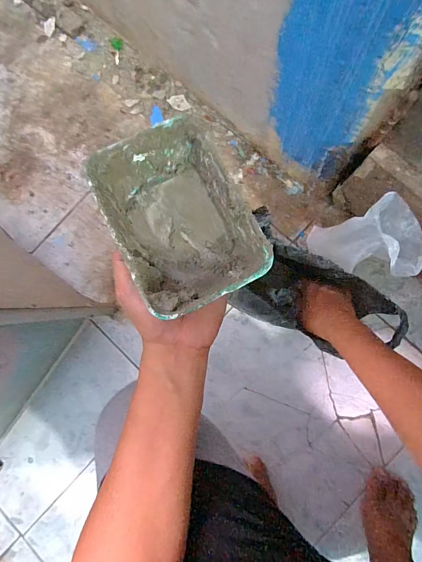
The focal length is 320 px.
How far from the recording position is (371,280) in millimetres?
614

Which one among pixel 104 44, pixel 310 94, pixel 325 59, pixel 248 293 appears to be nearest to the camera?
pixel 325 59

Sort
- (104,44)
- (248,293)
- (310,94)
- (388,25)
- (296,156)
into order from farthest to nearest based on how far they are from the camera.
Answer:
1. (104,44)
2. (296,156)
3. (248,293)
4. (310,94)
5. (388,25)

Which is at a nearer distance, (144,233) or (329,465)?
(144,233)

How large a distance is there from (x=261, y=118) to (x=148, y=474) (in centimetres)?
54.3

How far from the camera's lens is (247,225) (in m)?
0.278

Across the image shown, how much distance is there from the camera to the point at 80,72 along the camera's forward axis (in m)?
0.700

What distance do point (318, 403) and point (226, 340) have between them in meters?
0.206

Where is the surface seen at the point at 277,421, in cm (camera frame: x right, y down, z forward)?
(12.2, 25.6, 58.6)

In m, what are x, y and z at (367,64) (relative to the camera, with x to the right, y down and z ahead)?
(0.163, -0.225, 0.326)

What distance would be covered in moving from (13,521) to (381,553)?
2.254 feet

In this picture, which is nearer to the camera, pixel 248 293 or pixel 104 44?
pixel 248 293

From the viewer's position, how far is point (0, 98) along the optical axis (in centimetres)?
71.0

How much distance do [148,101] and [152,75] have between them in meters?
0.061

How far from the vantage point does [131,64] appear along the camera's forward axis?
0.696 m

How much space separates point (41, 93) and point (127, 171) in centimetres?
57.6

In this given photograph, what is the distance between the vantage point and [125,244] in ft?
0.893

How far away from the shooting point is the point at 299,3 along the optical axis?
0.332 meters

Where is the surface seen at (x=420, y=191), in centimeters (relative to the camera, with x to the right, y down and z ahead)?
(26.7, -11.5, 40.2)

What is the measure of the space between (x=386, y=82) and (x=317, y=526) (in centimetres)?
67.9

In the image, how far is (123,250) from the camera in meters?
0.264

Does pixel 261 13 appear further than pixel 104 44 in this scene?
No

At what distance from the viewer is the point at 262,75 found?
1.497 feet
